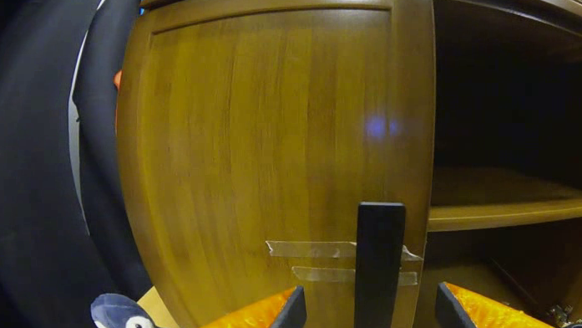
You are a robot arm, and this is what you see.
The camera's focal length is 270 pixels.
How much farther from the viewer is the bare wooden shelf @ (512, 207) than the black vertical handle @ (378, 270)? A rough figure will do. 3 centimeters.
I wonder if point (554, 177) is further away from the camera than point (557, 27). Yes.
Say which is nearer to the lens: point (451, 294) or point (451, 121). Point (451, 294).
camera distance: point (271, 261) less than point (241, 25)? No.
40 centimeters: is point (393, 149) farther than that from the camera? No.
I'd like to know the distance between the black vertical handle @ (378, 270) and the bare wooden shelf @ (512, 207). A rough figure will do. 15 centimeters.
